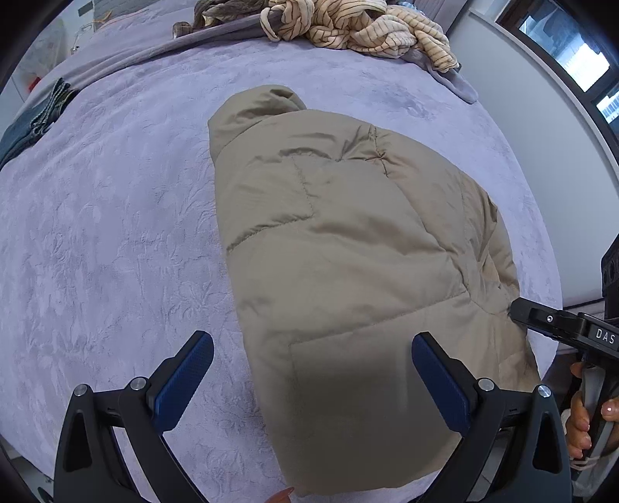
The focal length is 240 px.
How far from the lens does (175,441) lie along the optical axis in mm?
164

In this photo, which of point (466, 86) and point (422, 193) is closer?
point (422, 193)

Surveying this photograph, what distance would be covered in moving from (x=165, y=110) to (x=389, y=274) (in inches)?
16.46

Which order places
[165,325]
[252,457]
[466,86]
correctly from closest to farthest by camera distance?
1. [252,457]
2. [165,325]
3. [466,86]

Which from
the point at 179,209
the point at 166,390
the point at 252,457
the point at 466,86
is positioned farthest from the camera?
the point at 466,86

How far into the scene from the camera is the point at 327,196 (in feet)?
0.50

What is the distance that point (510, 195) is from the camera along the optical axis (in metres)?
0.35

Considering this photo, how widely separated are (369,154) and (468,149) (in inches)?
14.23

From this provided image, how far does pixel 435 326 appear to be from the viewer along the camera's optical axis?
0.13 meters

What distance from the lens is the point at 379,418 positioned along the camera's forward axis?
11.3 centimetres

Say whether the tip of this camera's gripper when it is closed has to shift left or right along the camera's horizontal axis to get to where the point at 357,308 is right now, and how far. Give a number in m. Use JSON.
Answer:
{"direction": "right", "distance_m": 0.025}

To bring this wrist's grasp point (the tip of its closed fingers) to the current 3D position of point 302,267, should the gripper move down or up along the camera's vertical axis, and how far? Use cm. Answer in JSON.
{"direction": "up", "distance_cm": 3.3}

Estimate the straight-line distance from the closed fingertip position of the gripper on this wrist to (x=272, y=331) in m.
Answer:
0.02

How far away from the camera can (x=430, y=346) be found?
92 millimetres

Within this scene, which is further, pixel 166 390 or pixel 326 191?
pixel 326 191

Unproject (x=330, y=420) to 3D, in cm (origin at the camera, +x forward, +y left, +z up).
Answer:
(11.6, -1.1, -8.9)

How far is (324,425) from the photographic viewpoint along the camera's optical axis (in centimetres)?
11.5

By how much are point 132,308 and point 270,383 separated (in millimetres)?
193

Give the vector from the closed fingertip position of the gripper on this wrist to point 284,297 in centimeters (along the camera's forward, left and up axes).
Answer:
(0.5, 1.6, 1.6)

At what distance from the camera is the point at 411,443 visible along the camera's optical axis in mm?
107

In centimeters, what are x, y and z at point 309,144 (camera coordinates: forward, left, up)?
(16.6, 0.2, 9.1)

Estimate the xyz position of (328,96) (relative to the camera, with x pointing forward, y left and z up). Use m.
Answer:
(0.335, -0.028, 0.286)

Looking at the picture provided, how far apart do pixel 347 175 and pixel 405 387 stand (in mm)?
142

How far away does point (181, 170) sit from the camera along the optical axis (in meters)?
0.26

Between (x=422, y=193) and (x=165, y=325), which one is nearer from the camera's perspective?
(x=422, y=193)

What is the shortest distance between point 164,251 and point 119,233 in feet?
0.25

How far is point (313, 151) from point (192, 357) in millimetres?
157
